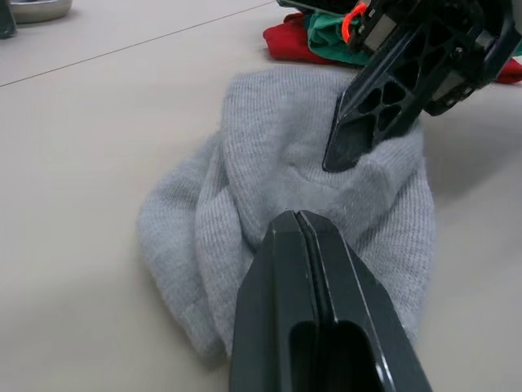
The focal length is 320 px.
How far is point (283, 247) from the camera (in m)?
0.070
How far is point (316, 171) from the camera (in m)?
0.120
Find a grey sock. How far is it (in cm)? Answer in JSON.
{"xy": [204, 220], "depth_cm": 9.2}
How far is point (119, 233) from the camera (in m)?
0.109
